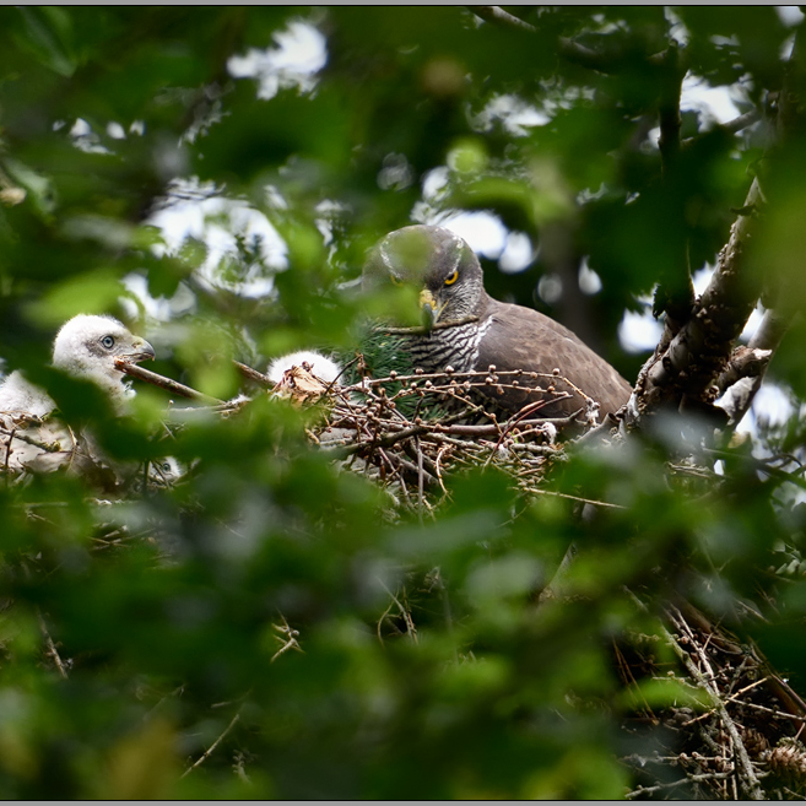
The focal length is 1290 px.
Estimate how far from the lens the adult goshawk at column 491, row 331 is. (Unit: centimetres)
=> 169.5 cm
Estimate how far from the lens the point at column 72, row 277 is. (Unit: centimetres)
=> 78.6 cm
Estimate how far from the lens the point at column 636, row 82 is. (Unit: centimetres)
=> 69.7 cm
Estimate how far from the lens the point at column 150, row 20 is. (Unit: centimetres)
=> 72.2 cm
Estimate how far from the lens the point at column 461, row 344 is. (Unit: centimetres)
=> 172.1 cm
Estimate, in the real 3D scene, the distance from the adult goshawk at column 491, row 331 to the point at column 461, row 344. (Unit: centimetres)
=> 4.7 cm
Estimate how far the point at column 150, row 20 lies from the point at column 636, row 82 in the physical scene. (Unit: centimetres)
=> 27.1 cm
